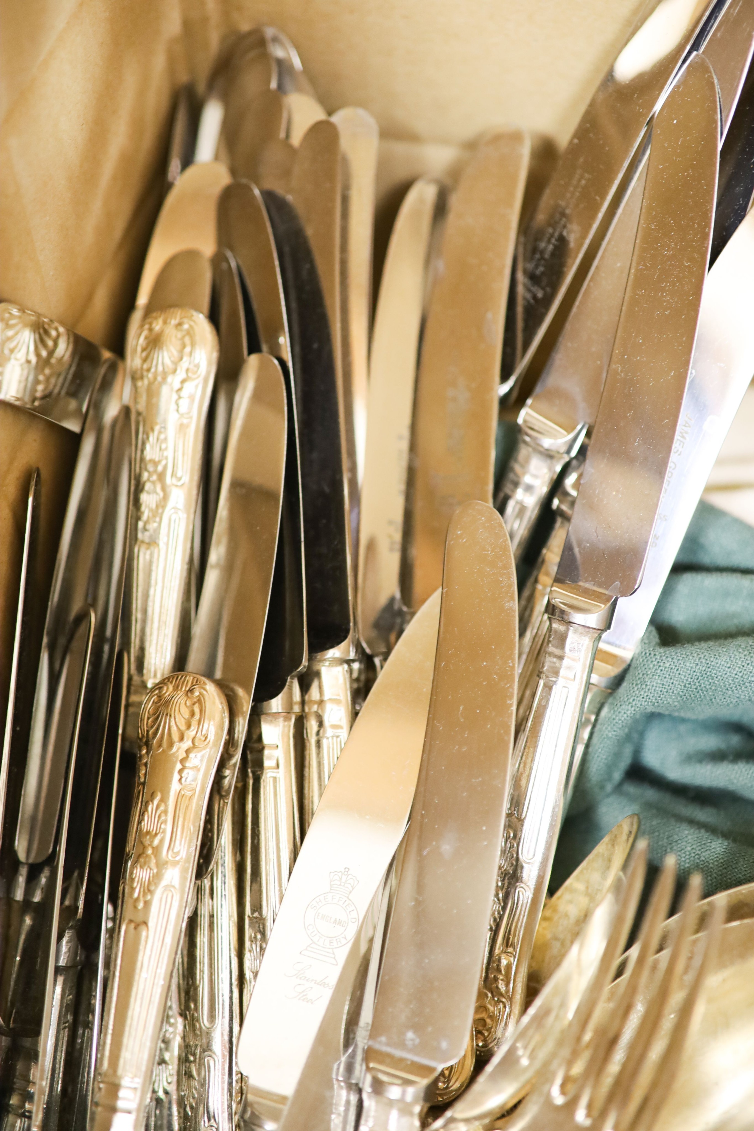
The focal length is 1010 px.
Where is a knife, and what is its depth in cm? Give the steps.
Position in the image: (605, 516)
Edges: (483, 1052), (707, 68)
Size in pixels = sqrt((707 - 483)**2 + (1052 - 68)**2) = 1009 px
Real size ~ 21.9 cm
Depth = focal length * real size / size in pixels = 1010 * 21.9 / 1009 = 21.9 cm
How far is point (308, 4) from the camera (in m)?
0.279
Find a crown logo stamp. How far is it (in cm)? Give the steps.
Position in the image: (331, 919)
Edges: (319, 960), (346, 867)
Size in pixels = sqrt((346 - 319)**2 + (960 - 867)**2) = 97 px
Real size ~ 1.9 cm
Depth = focal length * real size / size in pixels = 1010 * 1.9 / 97 = 19.8 cm
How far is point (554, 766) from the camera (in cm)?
22.1
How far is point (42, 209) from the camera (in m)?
0.238
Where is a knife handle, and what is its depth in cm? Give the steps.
Position in the image: (538, 805)
Edges: (487, 1053), (582, 588)
Size in pixels = sqrt((582 - 487)**2 + (1053 - 588)**2) = 475 px
Real size ~ 10.2 cm
Depth = focal length * real size / size in pixels = 1010 * 10.2 / 475 = 21.7 cm
